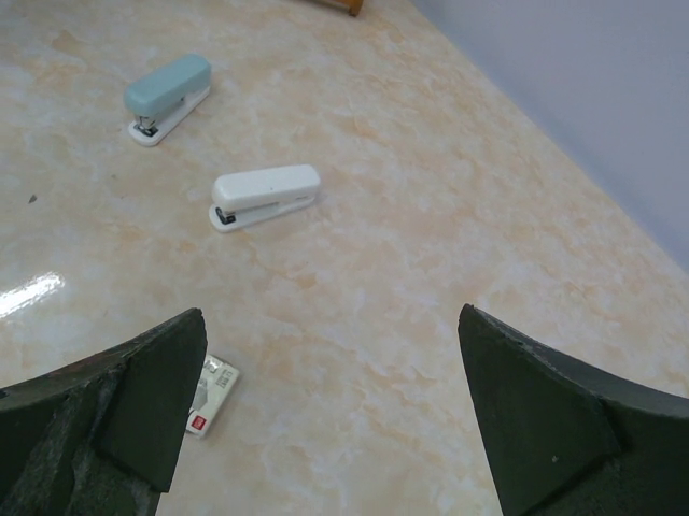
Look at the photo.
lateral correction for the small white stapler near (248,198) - Left.
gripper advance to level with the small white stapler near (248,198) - 19.0 cm.
